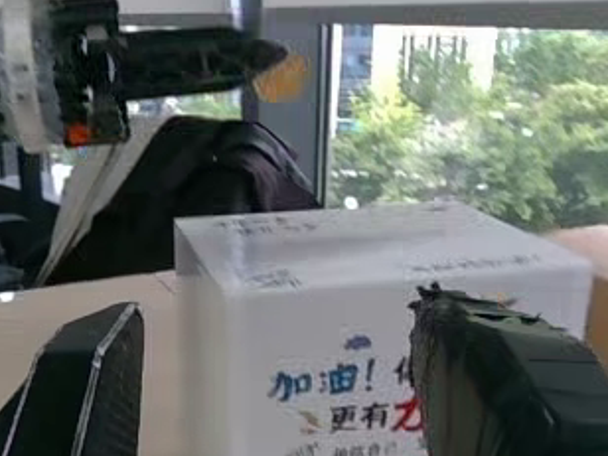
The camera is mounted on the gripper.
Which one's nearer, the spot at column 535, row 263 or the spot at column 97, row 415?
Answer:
the spot at column 97, row 415
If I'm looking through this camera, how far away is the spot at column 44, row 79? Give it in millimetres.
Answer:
about 289 mm
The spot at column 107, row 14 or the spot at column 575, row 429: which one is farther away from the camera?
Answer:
the spot at column 107, row 14
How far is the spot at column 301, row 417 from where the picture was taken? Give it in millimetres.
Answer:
about 296 mm
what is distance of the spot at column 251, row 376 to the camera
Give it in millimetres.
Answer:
about 288 mm
